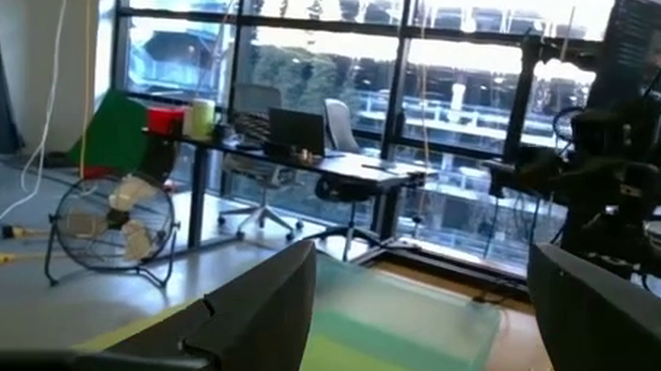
**Please determine how far apart the surface at x=390, y=197 and the surface at x=38, y=137 are.
A) 1.55 m
B) 3.44 m
C) 2.31 m
D) 1.05 m**
B

**Determine whether the surface at x=160, y=124 or the surface at x=415, y=336 is closer to the camera.
A) the surface at x=415, y=336
B) the surface at x=160, y=124**
A

**If you measured from the camera, how much farther would the surface at x=38, y=137 be than the surface at x=390, y=197?
A) 3.28 m
B) 1.81 m**
B

**Where along the depth axis is the surface at x=121, y=216, counting from the camera?
A) 1.34 m
B) 0.68 m
C) 2.62 m**
C

**How far does the surface at x=498, y=50 sit from the surface at x=160, y=124?
A) 2.32 m
B) 1.16 m
C) 4.66 m**
A

